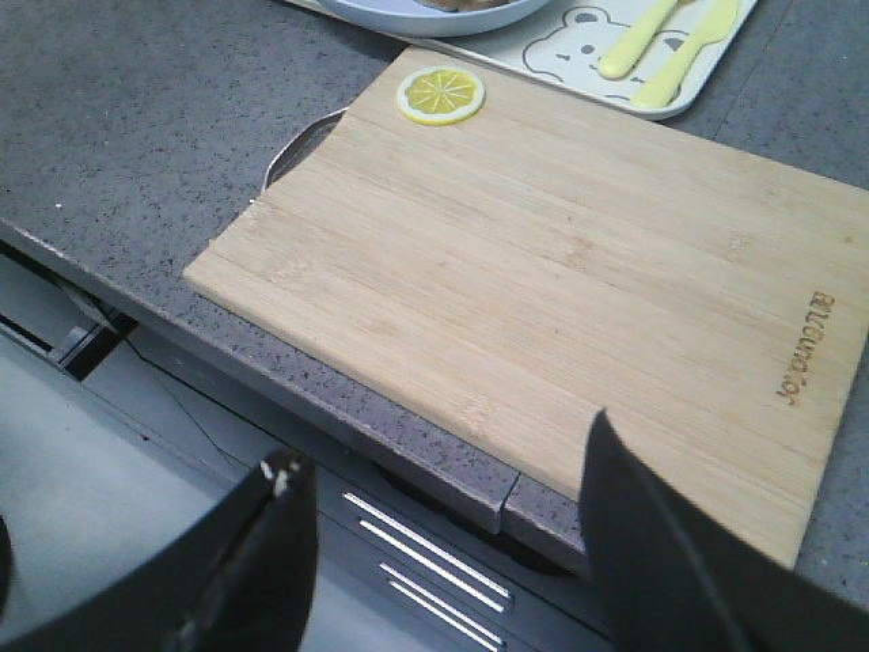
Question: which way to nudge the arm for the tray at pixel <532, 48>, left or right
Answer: Right

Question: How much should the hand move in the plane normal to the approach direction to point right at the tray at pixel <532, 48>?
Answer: Right: 6.9 cm / up: 7.8 cm

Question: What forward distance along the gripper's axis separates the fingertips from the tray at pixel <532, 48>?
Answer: 42.8 cm

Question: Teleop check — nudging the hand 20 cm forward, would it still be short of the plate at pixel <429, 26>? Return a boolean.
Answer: True

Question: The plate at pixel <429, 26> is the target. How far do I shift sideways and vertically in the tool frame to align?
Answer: Left: 0.6 cm / up: 9.1 cm

